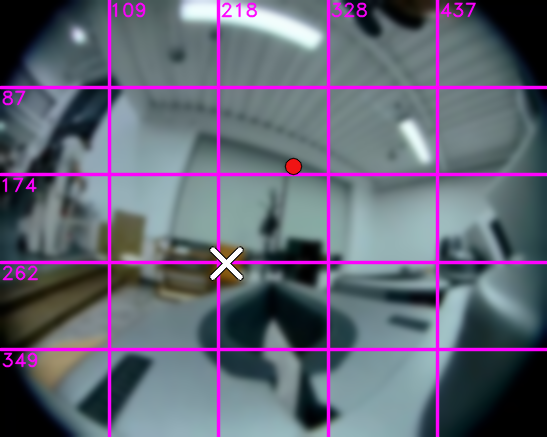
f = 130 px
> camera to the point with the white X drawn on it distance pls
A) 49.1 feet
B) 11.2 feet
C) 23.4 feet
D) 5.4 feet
D
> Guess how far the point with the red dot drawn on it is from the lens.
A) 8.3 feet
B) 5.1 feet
A
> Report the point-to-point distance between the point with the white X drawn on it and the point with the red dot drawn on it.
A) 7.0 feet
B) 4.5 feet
A
